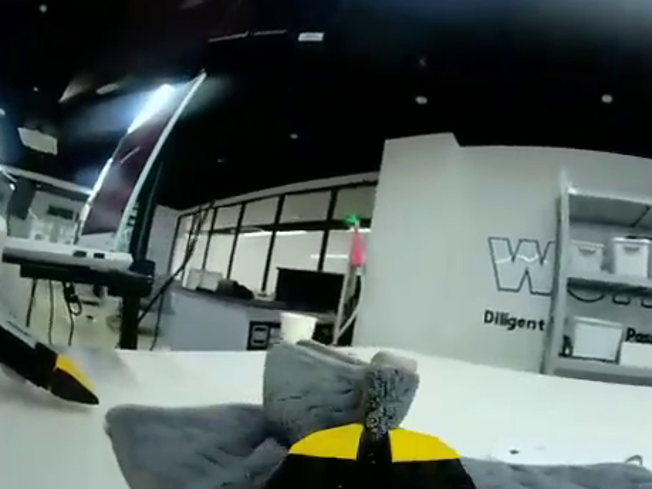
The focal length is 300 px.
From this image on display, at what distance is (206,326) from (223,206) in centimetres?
398.7

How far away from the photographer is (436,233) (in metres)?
2.519

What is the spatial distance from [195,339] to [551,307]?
2.932 metres

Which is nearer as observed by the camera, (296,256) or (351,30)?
(351,30)

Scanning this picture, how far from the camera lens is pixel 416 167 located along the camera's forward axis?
2.750 m

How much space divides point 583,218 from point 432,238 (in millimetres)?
1343

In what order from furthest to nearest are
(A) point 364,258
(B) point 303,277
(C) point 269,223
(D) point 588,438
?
(C) point 269,223 → (B) point 303,277 → (A) point 364,258 → (D) point 588,438

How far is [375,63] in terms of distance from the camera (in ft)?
6.676

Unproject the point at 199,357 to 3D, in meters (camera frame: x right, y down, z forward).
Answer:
(-0.210, 0.173, 0.432)

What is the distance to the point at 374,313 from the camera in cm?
259.7

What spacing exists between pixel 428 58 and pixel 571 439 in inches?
92.40

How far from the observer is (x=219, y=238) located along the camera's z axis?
219.48 inches

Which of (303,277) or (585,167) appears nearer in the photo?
(585,167)

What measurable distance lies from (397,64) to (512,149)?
4.404 ft

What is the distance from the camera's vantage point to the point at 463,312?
2276 mm

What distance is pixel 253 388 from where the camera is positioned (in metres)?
0.340

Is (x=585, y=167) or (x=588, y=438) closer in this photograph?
(x=588, y=438)

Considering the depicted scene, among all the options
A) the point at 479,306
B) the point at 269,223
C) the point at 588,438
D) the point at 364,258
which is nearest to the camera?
the point at 588,438

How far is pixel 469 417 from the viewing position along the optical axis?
1.003ft

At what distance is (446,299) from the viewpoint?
238.0 centimetres

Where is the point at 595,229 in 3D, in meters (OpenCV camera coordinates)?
(2.137, -0.224, 1.705)

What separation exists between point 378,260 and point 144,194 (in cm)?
239.8

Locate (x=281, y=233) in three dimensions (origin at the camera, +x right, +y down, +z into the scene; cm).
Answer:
(-66.5, -16.8, 453.2)
